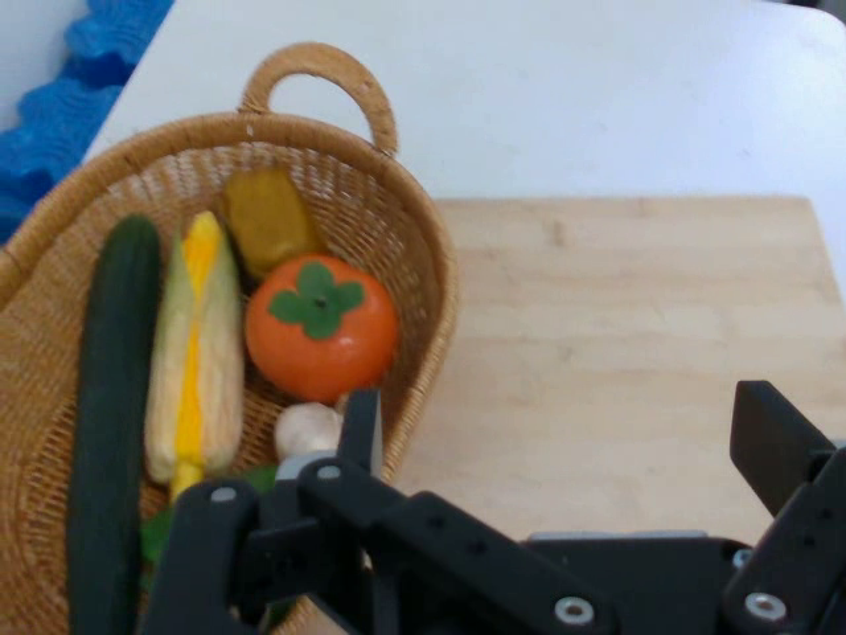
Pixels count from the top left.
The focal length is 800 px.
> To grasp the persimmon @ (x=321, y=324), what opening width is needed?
0.089 m wide.
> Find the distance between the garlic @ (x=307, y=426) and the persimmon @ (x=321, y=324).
~0.058 m
